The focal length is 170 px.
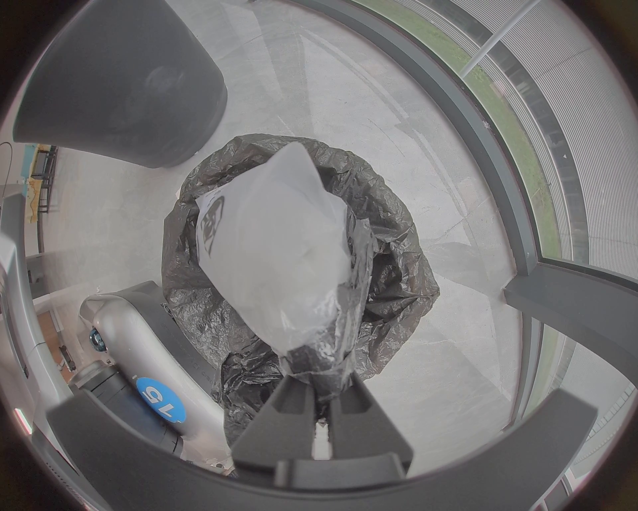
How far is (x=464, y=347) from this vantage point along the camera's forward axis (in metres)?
0.374

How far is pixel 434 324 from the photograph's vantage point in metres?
0.368

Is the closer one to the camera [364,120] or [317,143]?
[317,143]

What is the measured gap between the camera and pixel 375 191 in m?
0.104

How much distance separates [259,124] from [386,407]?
33.65 inches

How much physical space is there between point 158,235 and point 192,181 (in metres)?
0.421

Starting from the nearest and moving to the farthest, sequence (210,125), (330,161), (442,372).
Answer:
(330,161) → (210,125) → (442,372)

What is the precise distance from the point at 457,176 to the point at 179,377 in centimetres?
65.3

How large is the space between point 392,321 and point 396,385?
47.2 centimetres

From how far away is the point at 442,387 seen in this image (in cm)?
40.3

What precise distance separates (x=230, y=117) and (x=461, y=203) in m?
0.575

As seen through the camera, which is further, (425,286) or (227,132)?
(227,132)

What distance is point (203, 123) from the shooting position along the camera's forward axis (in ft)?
0.886

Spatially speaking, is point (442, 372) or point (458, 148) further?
point (442, 372)

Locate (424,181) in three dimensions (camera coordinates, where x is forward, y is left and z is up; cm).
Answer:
(31.5, -22.7, 16.0)

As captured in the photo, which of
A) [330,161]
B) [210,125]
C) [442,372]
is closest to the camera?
[330,161]

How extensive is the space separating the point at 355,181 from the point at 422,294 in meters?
0.092

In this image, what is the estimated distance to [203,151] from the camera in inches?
12.94

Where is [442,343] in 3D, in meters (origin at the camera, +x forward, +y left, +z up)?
(0.375, -0.336, -0.232)

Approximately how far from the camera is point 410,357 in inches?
15.40

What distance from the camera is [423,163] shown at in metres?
0.309

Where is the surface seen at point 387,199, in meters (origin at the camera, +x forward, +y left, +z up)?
(0.104, -0.045, 0.037)

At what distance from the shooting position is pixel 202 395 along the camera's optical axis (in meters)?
0.187
